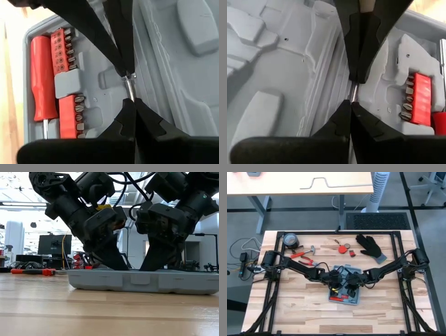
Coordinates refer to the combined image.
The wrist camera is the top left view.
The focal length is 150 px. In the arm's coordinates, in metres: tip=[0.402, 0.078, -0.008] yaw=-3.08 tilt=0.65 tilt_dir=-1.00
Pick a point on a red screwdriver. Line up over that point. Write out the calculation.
Red screwdriver: at (40, 77)
Where the gripper would land: (137, 107)
Offset right in the image ~ -0.090 m
Offset up in the image ~ 0.029 m
Image right, in the arm's axes = (cos(yaw), sin(yaw)) = (cos(-3.08), sin(-3.08)) = (-0.998, -0.062)
Image up, in the arm's axes = (-sin(yaw), cos(yaw)) = (0.062, -0.998)
Move = offset right * image right + offset up * image up = -0.090 * (-0.998, -0.062) + 0.029 * (0.062, -0.998) = (0.092, -0.023) m
Goal = tip + move = (0.402, 0.078) + (0.092, -0.023) = (0.494, 0.055) m
Distance to move = sqrt(0.092**2 + (-0.023)**2) = 0.095 m
Lined up to begin with (within 0.02 m)? 0.095 >= 0.02, so no
